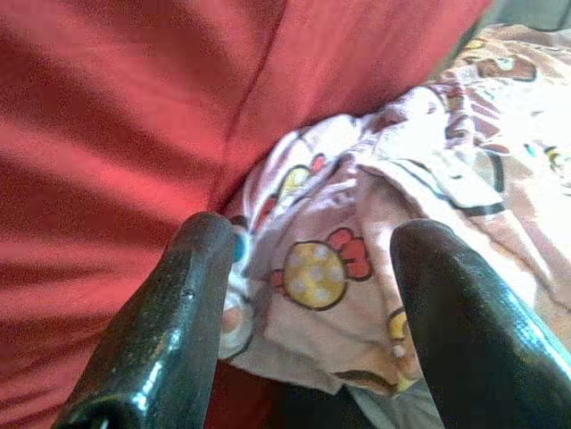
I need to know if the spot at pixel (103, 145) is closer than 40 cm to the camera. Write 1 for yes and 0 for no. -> 1
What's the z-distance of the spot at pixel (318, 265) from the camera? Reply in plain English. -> Estimated at 35.5 cm.
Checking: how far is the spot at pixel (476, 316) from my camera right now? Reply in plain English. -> Approximately 6.3 cm.
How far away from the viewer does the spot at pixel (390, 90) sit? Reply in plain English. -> It's roughly 58.9 cm from the lens.
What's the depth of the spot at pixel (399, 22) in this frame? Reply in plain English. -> It's roughly 40.2 cm from the lens.
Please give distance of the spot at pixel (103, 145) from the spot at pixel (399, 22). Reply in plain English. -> About 36.4 cm apart.
